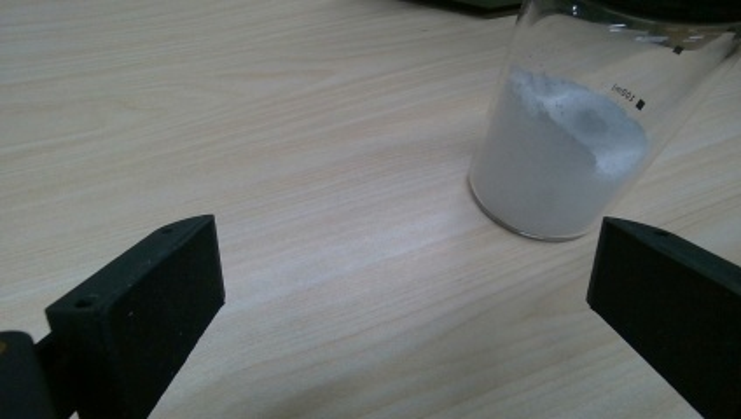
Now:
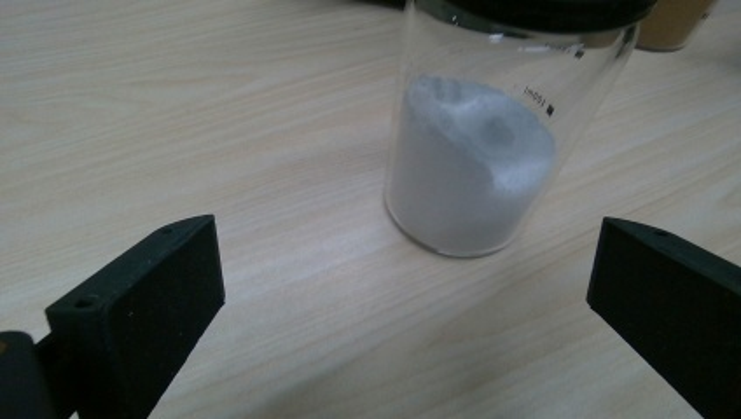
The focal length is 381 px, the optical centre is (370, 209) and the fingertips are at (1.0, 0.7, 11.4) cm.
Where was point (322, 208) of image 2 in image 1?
[408, 192]
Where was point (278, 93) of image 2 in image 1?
[357, 87]
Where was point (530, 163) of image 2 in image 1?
[624, 151]
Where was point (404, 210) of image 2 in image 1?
[492, 195]
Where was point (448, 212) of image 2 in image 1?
[535, 195]
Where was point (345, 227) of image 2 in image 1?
[431, 211]
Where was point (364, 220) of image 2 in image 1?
[450, 205]
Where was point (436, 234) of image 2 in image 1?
[524, 218]
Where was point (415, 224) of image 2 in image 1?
[502, 208]
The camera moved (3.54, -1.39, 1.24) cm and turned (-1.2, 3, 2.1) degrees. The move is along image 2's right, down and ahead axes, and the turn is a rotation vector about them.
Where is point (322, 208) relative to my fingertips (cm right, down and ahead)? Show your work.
In image 1: (408, 192)
Lens distortion: small
Without the rotation = (408, 192) rotated by (1.2, -3, -2.1) degrees = (387, 183)
Parallax in x = 387 - 322 = 65 px
Pixels from centre = 387 - 370 = 17 px
Depth = (focal length · move right - pixels from centre · move ahead) / parallax = (381 · 3.54 - 17 · 1.24) / 65 = (1348.74 - 21.08) / 65 = 1327.66 / 65 = 20.4 cm
Right of the camera = (x - centre x) · depth / focal length = (322 - 370) · 20.4 / 381 = -2.6 cm
Down from the camera = (y - centre y) · depth / focal length = (208 - 209) · 20.4 / 381 = -0.1 cm
Offset = (right, down, depth) - fingertips = (-2.6, -0.1, 20.4) - (1.0, 0.7, 11.4) = (-3.6, -0.8, 9.0) cm
Between the fingers? no
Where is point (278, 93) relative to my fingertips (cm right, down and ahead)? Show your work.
In image 1: (357, 87)
Lens distortion: small
Without the rotation = (357, 87) rotated by (1.2, -3, -2.1) degrees = (332, 79)
Parallax in x = 332 - 278 = 54 px
Pixels from centre = 332 - 370 = -38 px
Depth = (focal length · move right - pixels from centre · move ahead) / parallax = (381 · 3.54 - (-38) · 1.24) / 54 = (1348.74 - (-47.12)) / 54 = 1395.86 / 54 = 25.8 cm
Right of the camera = (x - centre x) · depth / focal length = (278 - 370) · 25.8 / 381 = -6.2 cm
Down from the camera = (y - centre y) · depth / focal length = (93 - 209) · 25.8 / 381 = -7.9 cm
Offset = (right, down, depth) - fingertips = (-6.2, -7.9, 25.8) - (1.0, 0.7, 11.4) = (-7.2, -8.6, 14.4) cm
Between the fingers? no
